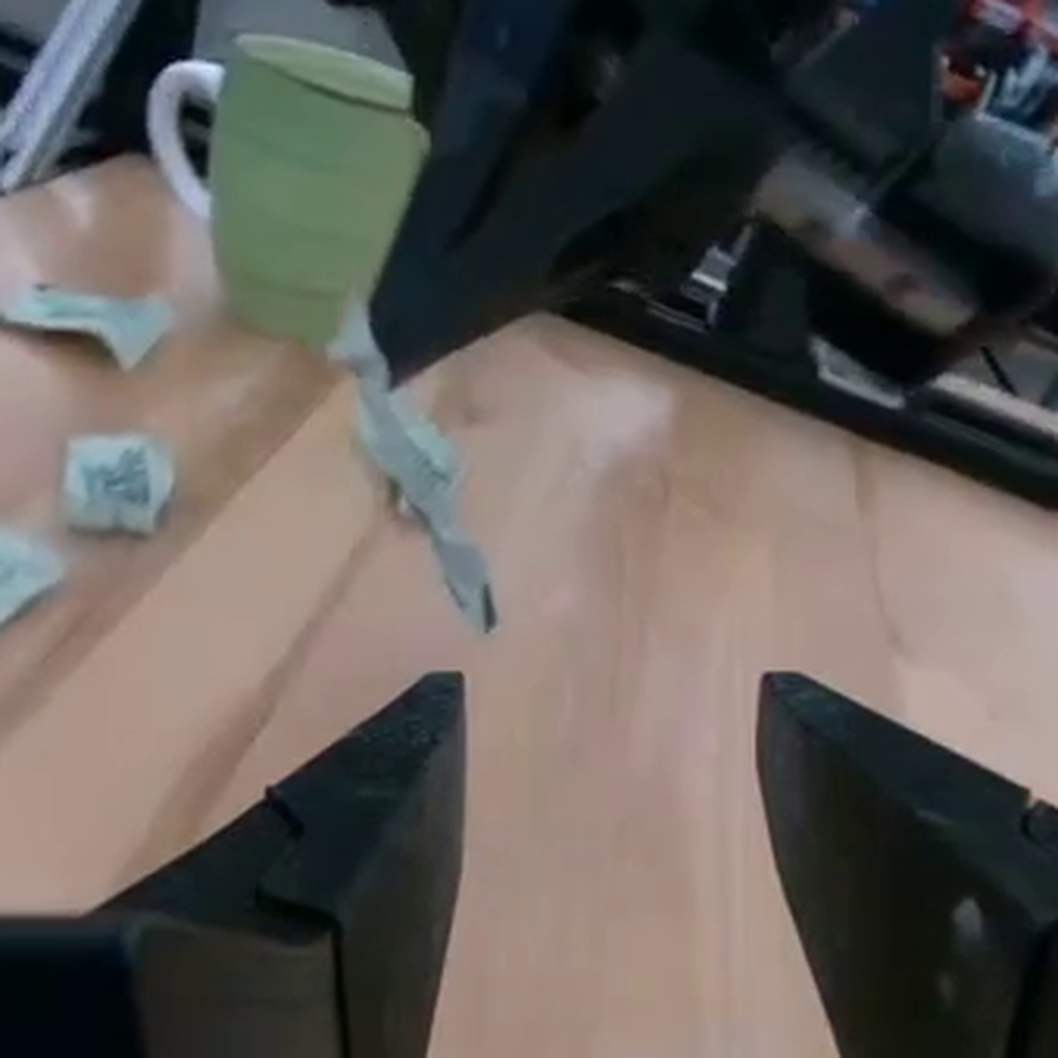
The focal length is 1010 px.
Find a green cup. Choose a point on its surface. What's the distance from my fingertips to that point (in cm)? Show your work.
Where the fingertips would meet: pixel (608, 709), depth ≈ 10.9 cm
Green cup: pixel (323, 142), depth ≈ 36.6 cm
Forward = object depth − fingertip depth = 36.6 − 10.9 = 25.7 cm
Right of the fingertips ≈ -7.9 cm
Down from the fingertips ≈ -16.2 cm
Total distance = √(forward² + right² + down²) = √(25.7² + (-7.9)² + (-16.2)²) = 31.4 cm
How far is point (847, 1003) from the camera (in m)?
0.08
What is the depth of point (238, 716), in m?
0.25
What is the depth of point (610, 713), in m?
0.29
